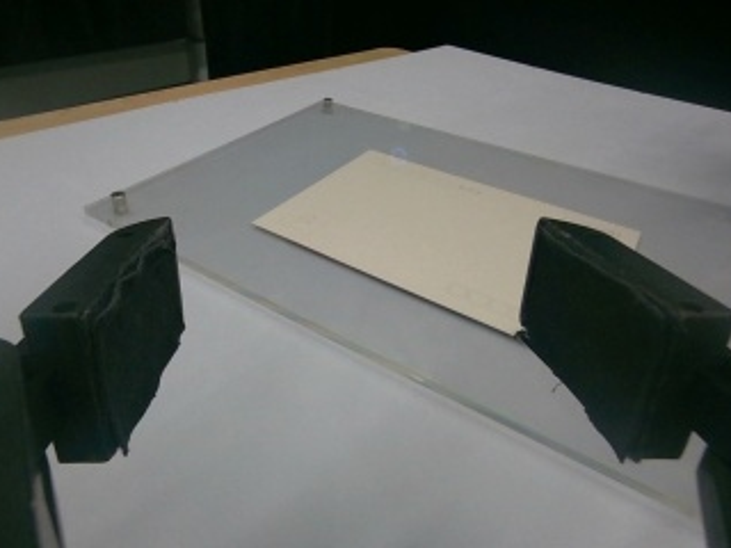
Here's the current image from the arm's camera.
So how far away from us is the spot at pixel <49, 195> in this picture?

28.5 centimeters

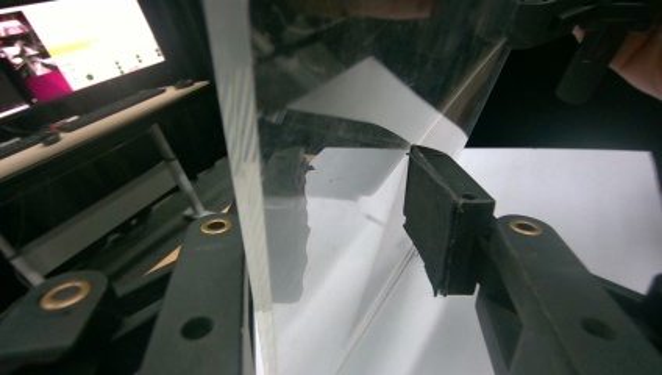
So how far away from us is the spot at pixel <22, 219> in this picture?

144.9 centimeters

